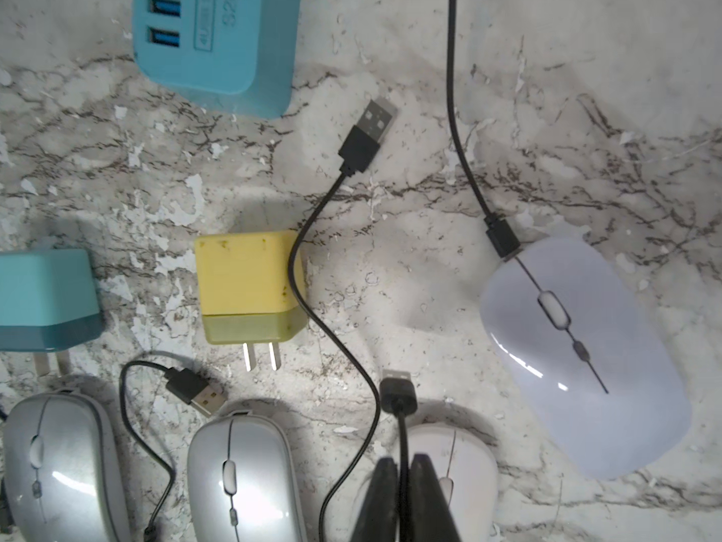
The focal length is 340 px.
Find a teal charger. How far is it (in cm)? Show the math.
Position in the image: (36, 298)
Edge pixels: (34, 250), (39, 351)
Size in pixels = √((39 − 34)² + (351 − 250)²) = 101 px
Actual size ≈ 4.4 cm
Distance from the camera = focal length × actual size ÷ size in pixels = 340 × 4.4 ÷ 101 = 14.8 cm
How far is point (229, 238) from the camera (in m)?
0.141
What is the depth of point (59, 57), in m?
0.160
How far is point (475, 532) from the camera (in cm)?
15.7
